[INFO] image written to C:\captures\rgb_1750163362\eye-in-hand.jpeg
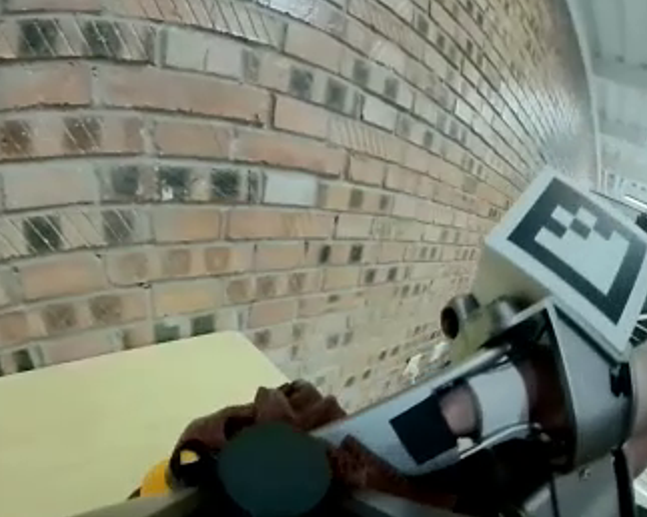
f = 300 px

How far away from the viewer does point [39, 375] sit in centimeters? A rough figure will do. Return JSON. {"result_cm": 29}
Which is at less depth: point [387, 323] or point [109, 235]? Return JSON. {"result": "point [109, 235]"}
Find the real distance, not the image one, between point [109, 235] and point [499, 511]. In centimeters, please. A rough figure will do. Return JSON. {"result_cm": 47}
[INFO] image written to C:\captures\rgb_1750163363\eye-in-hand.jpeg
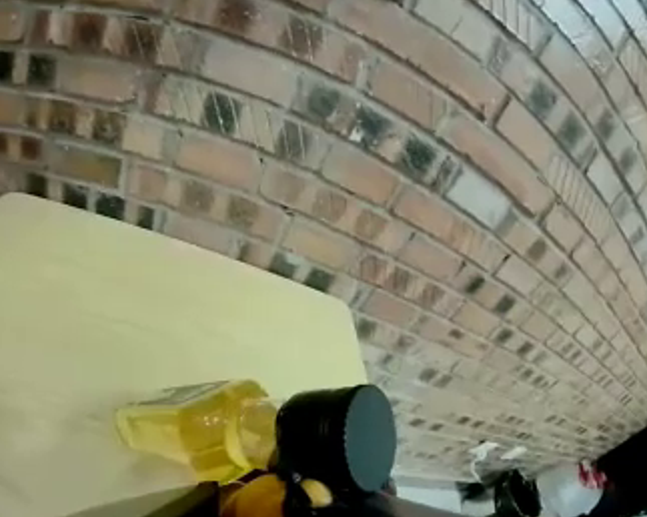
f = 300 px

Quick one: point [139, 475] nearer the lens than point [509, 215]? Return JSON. {"result": true}
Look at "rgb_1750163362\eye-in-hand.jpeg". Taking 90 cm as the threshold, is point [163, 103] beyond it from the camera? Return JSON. {"result": false}
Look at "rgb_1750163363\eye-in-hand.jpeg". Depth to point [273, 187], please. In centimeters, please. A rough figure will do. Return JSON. {"result_cm": 43}
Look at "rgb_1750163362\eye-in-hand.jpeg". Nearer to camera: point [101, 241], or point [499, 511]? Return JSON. {"result": "point [499, 511]"}
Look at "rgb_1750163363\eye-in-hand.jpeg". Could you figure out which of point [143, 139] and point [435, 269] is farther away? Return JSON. {"result": "point [435, 269]"}
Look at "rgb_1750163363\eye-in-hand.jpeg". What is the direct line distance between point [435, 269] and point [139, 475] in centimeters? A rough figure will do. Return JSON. {"result_cm": 52}
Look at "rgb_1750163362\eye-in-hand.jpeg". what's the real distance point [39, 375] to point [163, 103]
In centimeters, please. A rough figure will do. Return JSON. {"result_cm": 42}
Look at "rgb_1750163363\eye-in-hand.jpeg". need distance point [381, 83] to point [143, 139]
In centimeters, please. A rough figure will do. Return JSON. {"result_cm": 31}
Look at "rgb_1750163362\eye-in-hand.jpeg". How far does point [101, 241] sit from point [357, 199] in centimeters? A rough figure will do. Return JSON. {"result_cm": 50}
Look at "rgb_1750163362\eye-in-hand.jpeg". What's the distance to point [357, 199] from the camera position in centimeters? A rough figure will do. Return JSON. {"result_cm": 67}
